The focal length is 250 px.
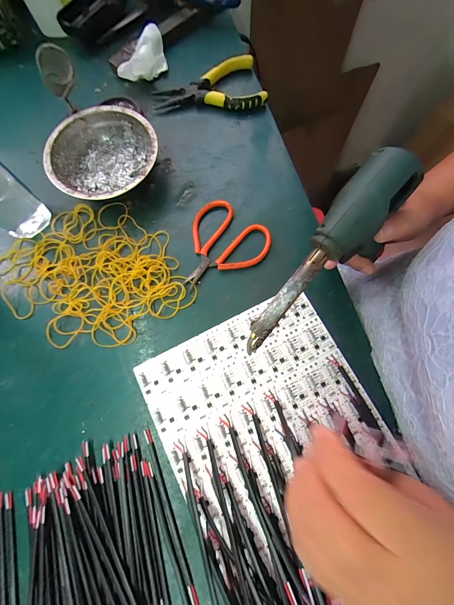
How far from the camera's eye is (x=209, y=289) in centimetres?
29.1

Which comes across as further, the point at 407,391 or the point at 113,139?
the point at 113,139

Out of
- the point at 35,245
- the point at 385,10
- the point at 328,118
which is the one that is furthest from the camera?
the point at 328,118

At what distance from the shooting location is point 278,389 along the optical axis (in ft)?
0.85

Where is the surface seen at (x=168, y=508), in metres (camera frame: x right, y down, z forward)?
(-0.054, 0.192, 0.235)

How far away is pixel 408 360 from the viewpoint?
23.2 centimetres

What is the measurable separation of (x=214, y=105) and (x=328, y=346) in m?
0.35

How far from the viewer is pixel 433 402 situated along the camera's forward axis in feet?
0.58

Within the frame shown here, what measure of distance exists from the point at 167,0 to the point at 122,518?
0.65 metres

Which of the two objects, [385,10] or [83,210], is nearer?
[83,210]

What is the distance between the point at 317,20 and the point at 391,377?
2.161 feet

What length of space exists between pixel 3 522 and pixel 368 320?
1.320ft

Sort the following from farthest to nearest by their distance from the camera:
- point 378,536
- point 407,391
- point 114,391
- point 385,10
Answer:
point 385,10, point 114,391, point 407,391, point 378,536

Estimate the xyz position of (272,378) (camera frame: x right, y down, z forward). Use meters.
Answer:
(0.047, 0.079, 0.262)

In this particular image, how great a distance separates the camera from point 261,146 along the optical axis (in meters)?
0.33

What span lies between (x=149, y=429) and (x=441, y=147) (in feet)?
3.26

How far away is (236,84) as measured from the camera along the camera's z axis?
1.171ft

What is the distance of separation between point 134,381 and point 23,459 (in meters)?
0.12

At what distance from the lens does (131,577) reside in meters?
0.21

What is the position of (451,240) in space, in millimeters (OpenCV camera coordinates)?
(167, -46, 188)

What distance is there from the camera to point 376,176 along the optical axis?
0.18 m

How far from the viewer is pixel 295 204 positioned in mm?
311
